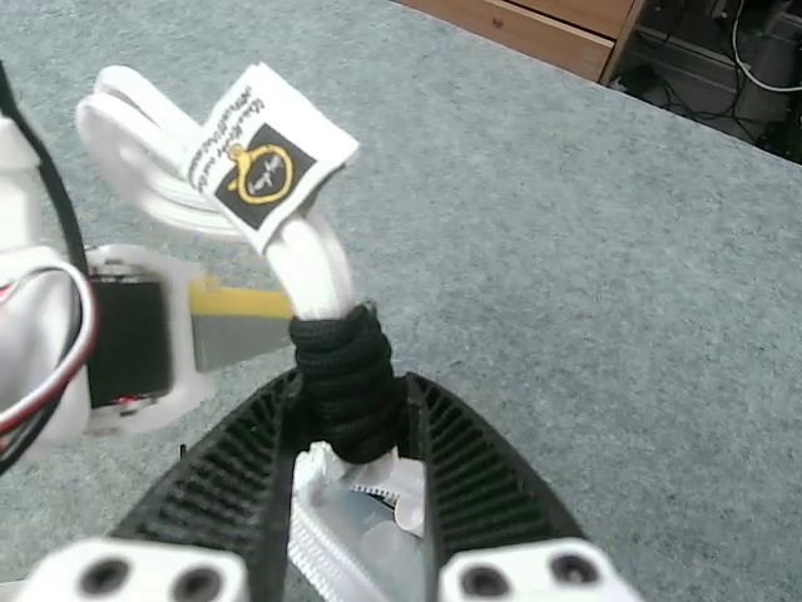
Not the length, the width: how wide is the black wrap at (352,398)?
roughly 2.0 centimeters

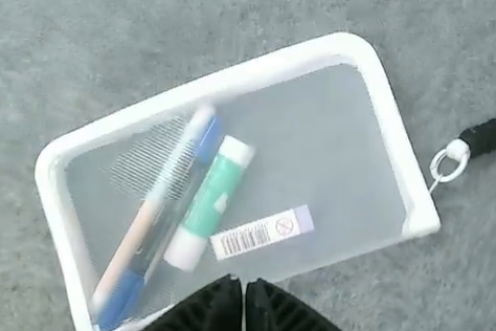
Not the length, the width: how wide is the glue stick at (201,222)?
roughly 1.9 centimeters

